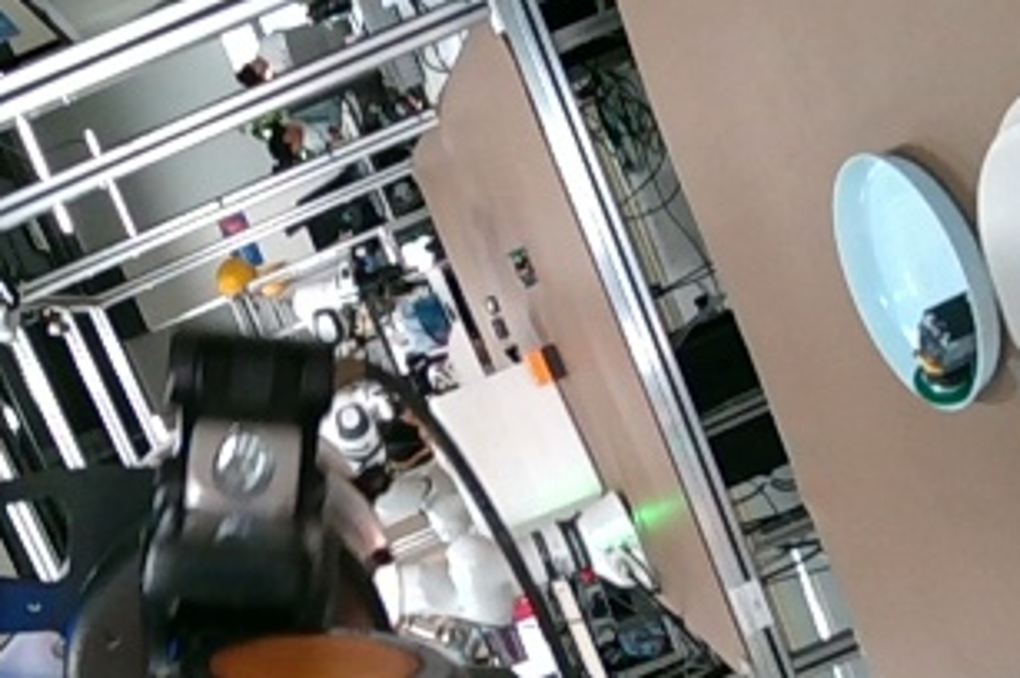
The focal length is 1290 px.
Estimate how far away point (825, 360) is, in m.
1.143
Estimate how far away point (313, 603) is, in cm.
21.0
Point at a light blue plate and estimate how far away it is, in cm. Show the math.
Location: (905, 237)
Edges: (868, 154), (968, 404)
Span in the image = √((968 - 868)² + (404 - 154)²) = 269 px
Actual span ≈ 17.7 cm
Depth = focal length · actual span / span in the image = 1290 · 17.7 / 269 = 84.9 cm
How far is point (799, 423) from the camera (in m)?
1.302
